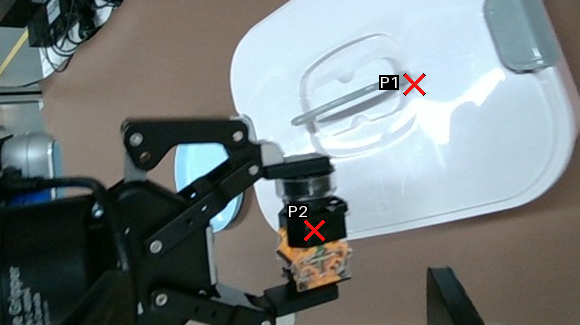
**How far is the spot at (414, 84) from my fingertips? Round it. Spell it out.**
ten inches

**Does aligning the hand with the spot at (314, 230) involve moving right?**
yes

